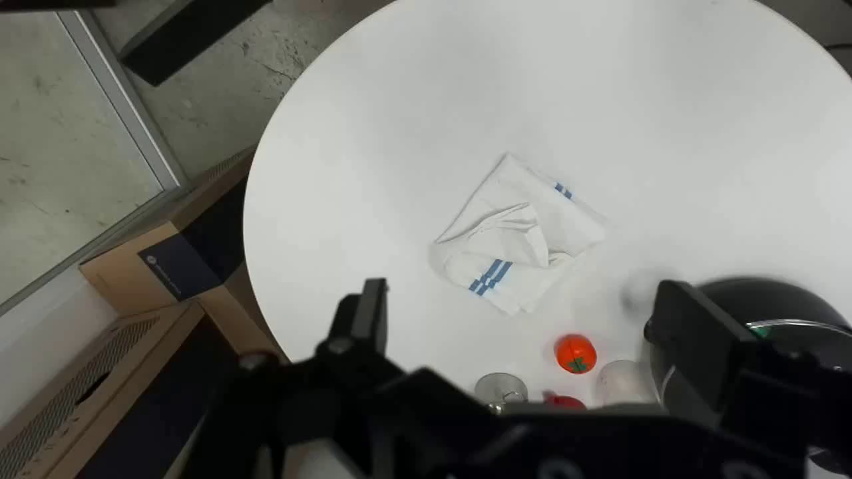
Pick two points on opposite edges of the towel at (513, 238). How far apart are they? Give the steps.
Physical size ≈ 17.3 cm
Opposite edges: (468, 202), (560, 276)
Size in pixels = √((560 − 468)² + (276 − 202)²) = 118 px
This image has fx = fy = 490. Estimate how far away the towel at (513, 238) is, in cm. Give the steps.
Distance = focal length × physical size ÷ size in pixels = 490 × 17.3 ÷ 118 = 71.8 cm
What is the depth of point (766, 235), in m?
0.626
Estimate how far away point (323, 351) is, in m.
0.113
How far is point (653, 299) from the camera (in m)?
0.704
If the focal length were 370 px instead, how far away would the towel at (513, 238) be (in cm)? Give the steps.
Distance = focal length × physical size ÷ size in pixels = 370 × 17.3 ÷ 118 = 54.2 cm
